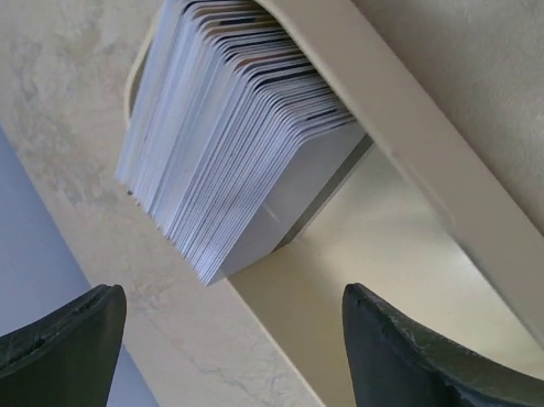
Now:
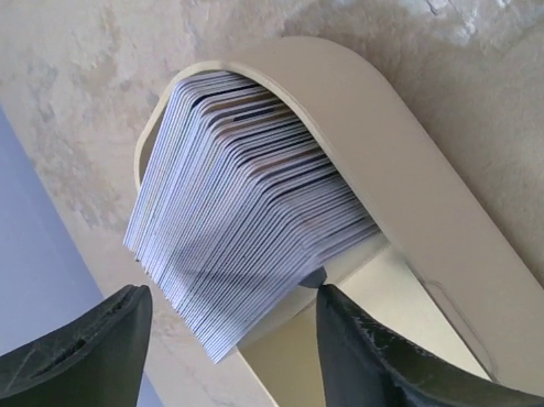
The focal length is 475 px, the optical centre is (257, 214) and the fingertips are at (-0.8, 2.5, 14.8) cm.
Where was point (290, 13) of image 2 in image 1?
out of view
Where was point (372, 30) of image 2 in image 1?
out of view
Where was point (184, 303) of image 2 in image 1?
[177, 221]
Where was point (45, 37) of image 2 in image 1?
[29, 12]
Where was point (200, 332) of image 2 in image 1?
[191, 254]
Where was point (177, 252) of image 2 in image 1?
[170, 167]
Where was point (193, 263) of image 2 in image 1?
[185, 175]
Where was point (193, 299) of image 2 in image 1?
[186, 214]
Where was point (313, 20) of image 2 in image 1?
out of view
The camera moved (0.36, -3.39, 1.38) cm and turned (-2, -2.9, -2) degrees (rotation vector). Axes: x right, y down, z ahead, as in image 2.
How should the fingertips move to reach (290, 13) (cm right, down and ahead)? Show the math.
Same point in image 1: out of view, so can't triangulate
Depth by eye: about 15.0 cm
Right of the camera = (x - centre x) * depth / focal length = (290 - 257) * 15.0 / 475 = 1.0 cm
Down from the camera = (y - centre y) * depth / focal length = (13 - 214) * 15.0 / 475 = -6.3 cm
Offset = (right, down, depth) - fingertips = (1.0, -6.3, 15.0) - (-0.8, 2.5, 14.8) = (1.8, -8.8, 0.2) cm
If I closed now, would that point be between the fingertips? no
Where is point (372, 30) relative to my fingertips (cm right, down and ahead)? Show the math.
Same point in image 1: out of view, so can't triangulate
Depth by eye: about 13.4 cm
Right of the camera = (x - centre x) * depth / focal length = (372 - 257) * 13.4 / 475 = 3.2 cm
Down from the camera = (y - centre y) * depth / focal length = (30 - 214) * 13.4 / 475 = -5.2 cm
Offset = (right, down, depth) - fingertips = (3.2, -5.2, 13.4) - (-0.8, 2.5, 14.8) = (4.0, -7.7, -1.4) cm
If I closed now, would that point be between the fingertips? no
